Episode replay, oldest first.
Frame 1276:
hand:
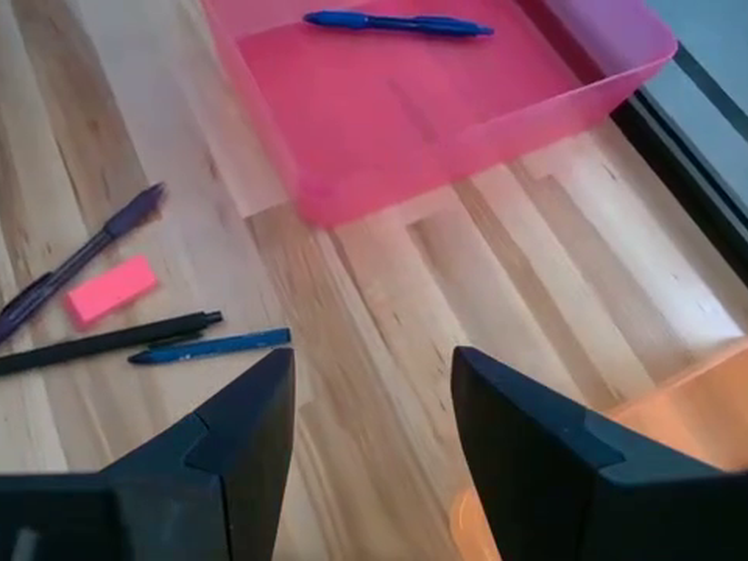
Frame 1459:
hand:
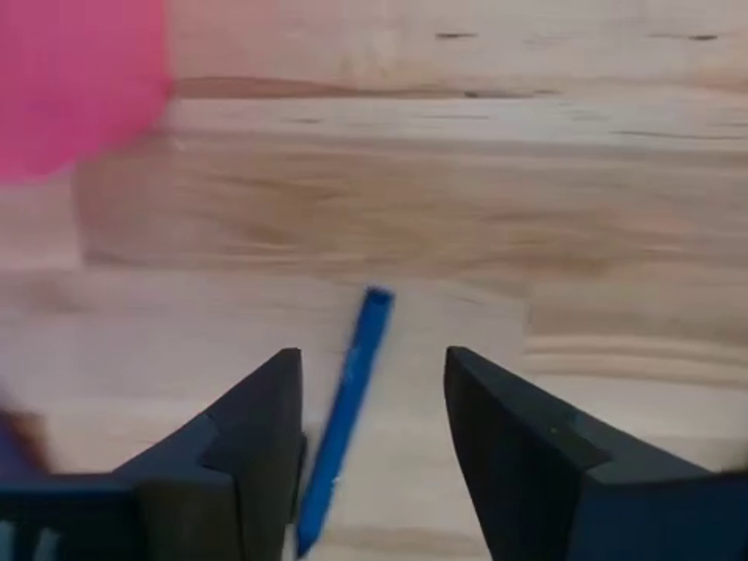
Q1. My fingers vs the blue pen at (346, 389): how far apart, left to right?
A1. left: 0.6 centimetres

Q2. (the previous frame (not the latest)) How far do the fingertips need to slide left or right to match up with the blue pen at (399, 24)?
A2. right: 4.0 centimetres

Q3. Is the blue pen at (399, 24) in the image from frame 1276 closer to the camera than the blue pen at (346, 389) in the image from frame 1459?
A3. no

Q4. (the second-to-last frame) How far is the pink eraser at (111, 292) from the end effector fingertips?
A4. 21.9 centimetres

